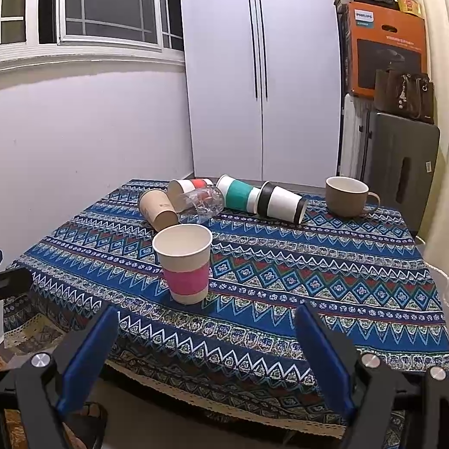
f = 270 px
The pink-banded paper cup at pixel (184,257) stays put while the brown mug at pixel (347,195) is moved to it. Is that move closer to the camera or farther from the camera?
Closer
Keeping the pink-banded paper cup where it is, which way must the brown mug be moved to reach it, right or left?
Left
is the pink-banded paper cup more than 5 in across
No
